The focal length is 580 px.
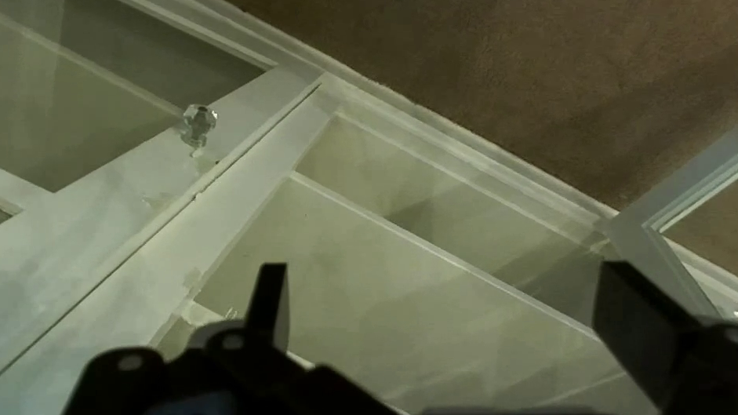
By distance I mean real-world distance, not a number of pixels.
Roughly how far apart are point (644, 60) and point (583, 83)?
9.3cm

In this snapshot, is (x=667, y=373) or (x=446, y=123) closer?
(x=667, y=373)

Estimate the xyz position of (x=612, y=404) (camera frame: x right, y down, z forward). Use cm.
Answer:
(28.2, 22.9, 68.8)

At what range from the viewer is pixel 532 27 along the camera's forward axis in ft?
3.009

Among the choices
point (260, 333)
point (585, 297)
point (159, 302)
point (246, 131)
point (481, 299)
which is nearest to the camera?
point (260, 333)

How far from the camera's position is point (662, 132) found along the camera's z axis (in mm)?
962

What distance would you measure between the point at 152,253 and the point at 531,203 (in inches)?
27.06

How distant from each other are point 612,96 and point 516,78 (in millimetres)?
153

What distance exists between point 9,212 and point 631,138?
36.03 inches

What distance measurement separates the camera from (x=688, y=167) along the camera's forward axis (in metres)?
0.857

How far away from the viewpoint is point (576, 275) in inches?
35.48

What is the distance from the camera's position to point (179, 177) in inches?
17.17

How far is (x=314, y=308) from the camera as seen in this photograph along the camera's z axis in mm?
704

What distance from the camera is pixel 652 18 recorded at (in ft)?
2.931

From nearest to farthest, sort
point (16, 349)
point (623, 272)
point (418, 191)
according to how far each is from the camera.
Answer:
point (623, 272) → point (16, 349) → point (418, 191)

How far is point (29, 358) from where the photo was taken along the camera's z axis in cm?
27.5

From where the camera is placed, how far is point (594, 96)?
3.118 feet

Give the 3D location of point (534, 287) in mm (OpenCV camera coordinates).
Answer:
(267, 130, 950)

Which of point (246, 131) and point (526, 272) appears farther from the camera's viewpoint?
point (526, 272)

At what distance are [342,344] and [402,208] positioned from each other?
295 mm

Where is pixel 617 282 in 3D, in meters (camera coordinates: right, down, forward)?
(0.064, 0.019, 0.153)

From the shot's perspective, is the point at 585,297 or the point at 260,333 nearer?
the point at 260,333

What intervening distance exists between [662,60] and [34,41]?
0.870 metres
